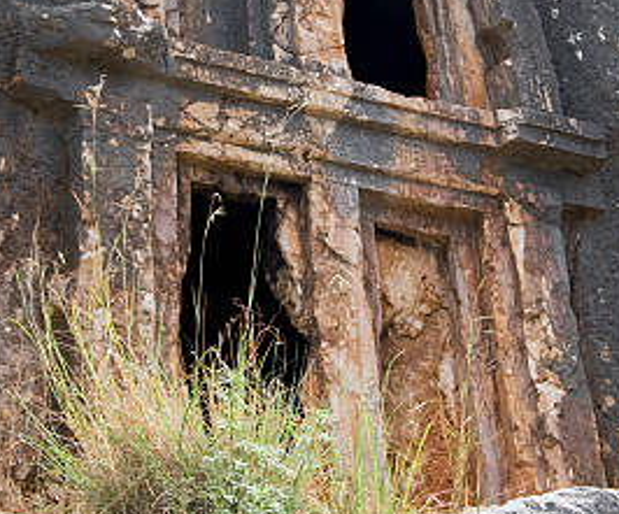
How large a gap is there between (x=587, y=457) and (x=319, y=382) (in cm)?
122

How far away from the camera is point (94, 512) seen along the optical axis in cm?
347

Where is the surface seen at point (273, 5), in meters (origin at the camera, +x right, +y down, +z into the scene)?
(-0.16, -1.13, 7.24)

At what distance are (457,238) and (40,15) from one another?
217 centimetres

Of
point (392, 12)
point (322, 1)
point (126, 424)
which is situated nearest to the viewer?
point (126, 424)

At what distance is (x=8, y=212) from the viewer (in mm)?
5973

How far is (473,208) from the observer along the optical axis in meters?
7.24

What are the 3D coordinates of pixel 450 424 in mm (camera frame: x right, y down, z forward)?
(601, 716, 6993)

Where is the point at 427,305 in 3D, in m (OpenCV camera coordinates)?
(0.52, 0.21, 7.16)

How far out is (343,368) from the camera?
21.4 feet

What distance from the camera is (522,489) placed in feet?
22.1

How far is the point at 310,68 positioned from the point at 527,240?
1237 millimetres

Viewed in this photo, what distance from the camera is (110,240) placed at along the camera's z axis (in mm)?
6042

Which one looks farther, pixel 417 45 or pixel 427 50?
pixel 417 45

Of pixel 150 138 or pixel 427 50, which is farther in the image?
pixel 427 50

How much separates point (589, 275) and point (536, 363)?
59cm

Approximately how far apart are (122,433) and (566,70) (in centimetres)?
472

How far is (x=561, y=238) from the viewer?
7361 mm

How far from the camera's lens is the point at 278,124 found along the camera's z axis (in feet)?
22.3

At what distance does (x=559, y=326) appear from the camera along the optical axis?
7.07m

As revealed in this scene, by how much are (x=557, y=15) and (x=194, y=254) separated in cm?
227

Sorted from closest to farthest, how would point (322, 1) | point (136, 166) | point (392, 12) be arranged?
point (136, 166), point (322, 1), point (392, 12)
